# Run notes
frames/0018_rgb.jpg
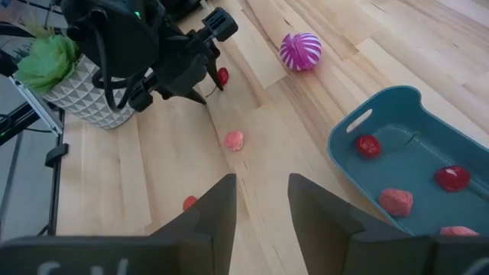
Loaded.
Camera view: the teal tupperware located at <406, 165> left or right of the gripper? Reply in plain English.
Hmm, right.
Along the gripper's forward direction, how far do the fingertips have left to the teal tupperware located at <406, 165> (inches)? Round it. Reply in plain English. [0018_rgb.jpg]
5 inches more.
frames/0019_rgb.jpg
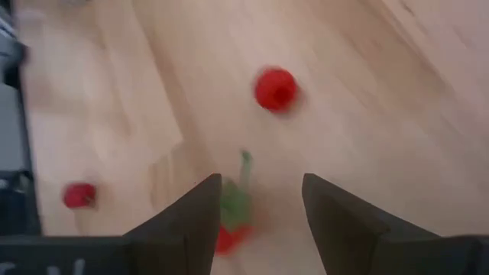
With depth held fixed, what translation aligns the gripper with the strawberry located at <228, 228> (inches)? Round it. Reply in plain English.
Move 1 inch to the left and 2 inches down.
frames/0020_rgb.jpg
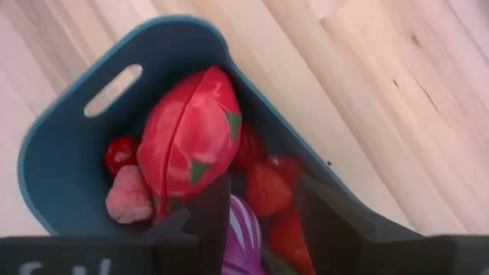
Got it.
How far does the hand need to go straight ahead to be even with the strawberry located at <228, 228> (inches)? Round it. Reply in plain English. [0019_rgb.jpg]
Approx. 1 inch.
